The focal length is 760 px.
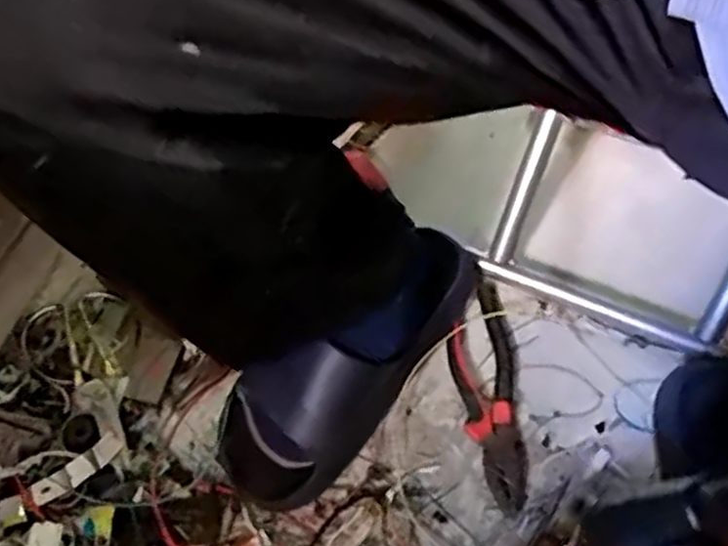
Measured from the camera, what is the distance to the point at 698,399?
0.62 m

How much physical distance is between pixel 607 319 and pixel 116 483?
17.56 inches

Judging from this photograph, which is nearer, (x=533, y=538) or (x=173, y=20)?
(x=173, y=20)

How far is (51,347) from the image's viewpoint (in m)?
0.68

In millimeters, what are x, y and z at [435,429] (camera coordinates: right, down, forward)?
(60, 132, 640)

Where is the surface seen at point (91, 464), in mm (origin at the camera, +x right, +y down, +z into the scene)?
(-221, 156, 611)

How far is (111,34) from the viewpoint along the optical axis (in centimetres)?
25.5

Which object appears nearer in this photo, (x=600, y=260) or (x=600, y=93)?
(x=600, y=93)

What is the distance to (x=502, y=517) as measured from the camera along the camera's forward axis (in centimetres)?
60.4

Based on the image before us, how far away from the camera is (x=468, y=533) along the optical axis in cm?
60.0

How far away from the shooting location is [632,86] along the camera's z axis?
0.36 metres

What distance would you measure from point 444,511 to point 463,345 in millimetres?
144

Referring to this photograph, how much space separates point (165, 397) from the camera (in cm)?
66.1

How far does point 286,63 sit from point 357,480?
41.2cm

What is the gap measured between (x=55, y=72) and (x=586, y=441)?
0.52 meters

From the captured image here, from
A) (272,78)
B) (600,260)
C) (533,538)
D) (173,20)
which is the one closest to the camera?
(173,20)

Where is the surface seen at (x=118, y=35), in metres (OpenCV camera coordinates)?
(-0.083, -0.080, 0.257)

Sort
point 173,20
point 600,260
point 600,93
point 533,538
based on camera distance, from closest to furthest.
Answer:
point 173,20 → point 600,93 → point 533,538 → point 600,260

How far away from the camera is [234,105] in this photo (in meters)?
0.31

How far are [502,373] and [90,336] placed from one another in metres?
0.37

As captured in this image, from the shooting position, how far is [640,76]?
0.36 metres

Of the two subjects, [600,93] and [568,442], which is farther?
[568,442]

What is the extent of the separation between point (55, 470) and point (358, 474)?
0.816 feet
